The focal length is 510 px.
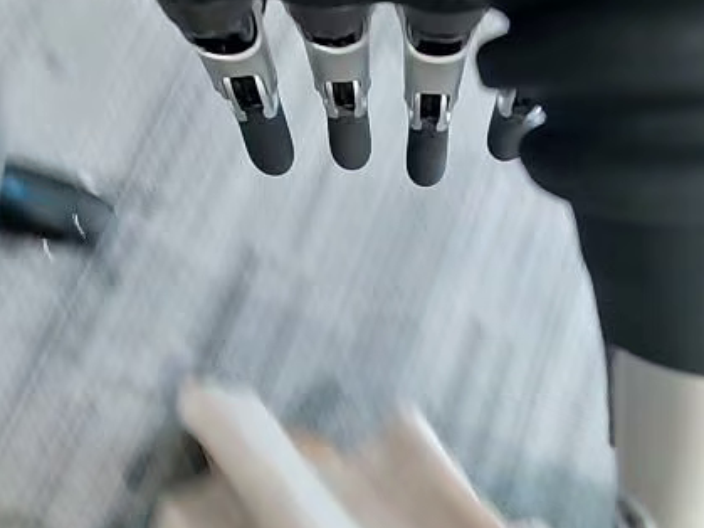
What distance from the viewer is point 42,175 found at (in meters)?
0.489

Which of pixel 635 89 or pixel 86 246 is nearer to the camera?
pixel 635 89

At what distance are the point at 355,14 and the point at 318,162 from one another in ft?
1.574

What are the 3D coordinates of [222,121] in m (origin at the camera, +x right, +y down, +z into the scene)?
(-0.140, -0.154, 0.568)

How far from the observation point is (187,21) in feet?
0.379

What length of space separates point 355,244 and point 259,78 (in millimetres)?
489

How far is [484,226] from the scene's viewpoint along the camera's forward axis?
0.717 meters

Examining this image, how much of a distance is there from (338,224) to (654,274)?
22.76 inches

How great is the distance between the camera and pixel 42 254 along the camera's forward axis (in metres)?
0.489

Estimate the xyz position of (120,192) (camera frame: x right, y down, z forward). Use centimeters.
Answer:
(-22.7, -7.0, 52.1)

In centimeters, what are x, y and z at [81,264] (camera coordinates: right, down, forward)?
(-25.6, 0.1, 50.4)

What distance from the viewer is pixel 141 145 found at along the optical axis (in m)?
0.531

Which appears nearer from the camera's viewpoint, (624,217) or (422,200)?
(624,217)

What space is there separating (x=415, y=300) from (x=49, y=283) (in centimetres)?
40.6

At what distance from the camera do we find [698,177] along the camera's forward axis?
43mm

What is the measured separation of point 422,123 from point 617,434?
13.6 cm

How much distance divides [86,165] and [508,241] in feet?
1.757

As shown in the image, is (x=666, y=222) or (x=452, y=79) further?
(x=452, y=79)

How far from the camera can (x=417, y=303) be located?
0.668 meters

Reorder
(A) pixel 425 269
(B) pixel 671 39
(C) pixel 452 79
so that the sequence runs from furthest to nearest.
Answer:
(A) pixel 425 269 > (C) pixel 452 79 > (B) pixel 671 39

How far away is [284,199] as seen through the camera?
1.958 ft

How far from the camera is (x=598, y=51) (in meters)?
0.043

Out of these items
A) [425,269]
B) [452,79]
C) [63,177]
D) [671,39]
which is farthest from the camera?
[425,269]
